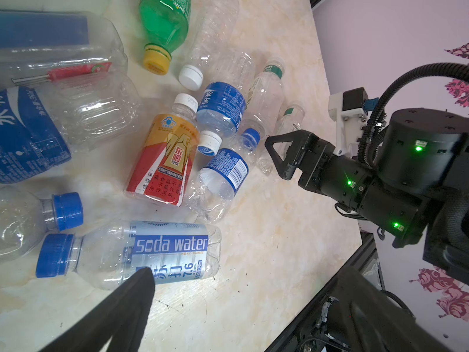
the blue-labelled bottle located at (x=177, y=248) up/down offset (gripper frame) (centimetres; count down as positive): 7.4
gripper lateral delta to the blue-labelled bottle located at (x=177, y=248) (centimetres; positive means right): -6.8
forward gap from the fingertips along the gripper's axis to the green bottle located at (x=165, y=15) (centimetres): 23.0
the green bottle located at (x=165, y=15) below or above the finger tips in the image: above
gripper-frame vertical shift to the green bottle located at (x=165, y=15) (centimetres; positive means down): -13.5
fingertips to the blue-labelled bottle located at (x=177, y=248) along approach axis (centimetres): 8.7
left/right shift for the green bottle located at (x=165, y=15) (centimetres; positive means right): -9.2
